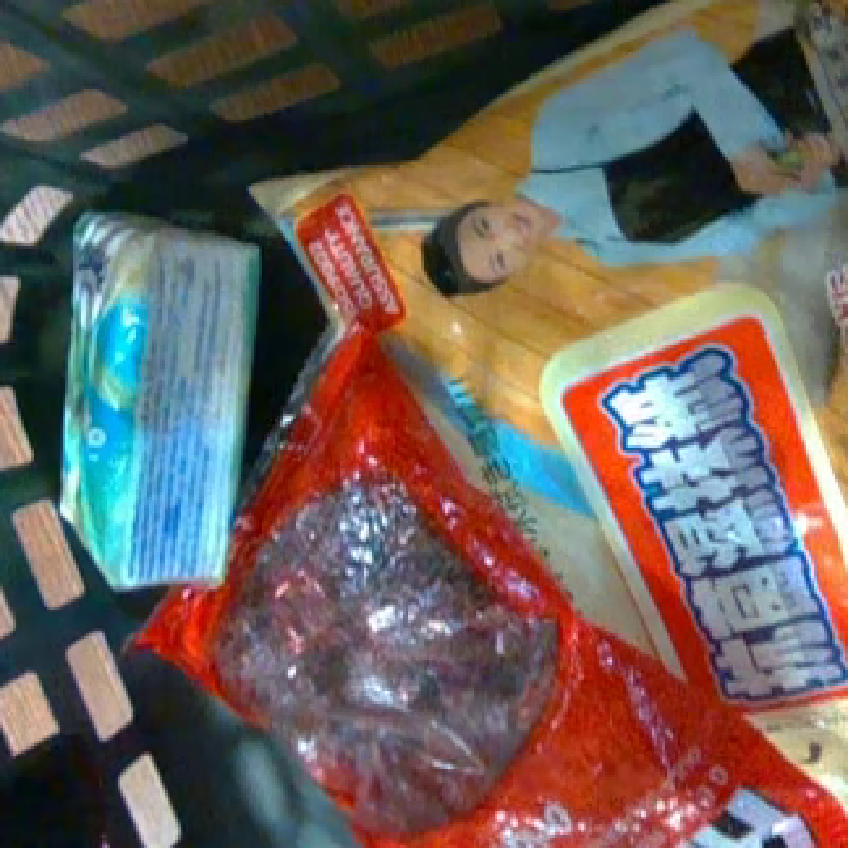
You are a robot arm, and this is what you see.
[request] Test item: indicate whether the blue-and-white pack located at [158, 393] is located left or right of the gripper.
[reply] Left
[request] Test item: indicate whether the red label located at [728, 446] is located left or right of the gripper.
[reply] Right
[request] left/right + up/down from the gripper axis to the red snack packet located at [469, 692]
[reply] 1.0 centimeters left; 4.5 centimeters down
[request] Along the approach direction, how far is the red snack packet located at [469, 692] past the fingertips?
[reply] 6.6 centimeters
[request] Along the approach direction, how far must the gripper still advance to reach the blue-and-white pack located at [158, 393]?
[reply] 8.9 centimeters
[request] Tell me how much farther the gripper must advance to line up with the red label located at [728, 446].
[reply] 8.4 centimeters
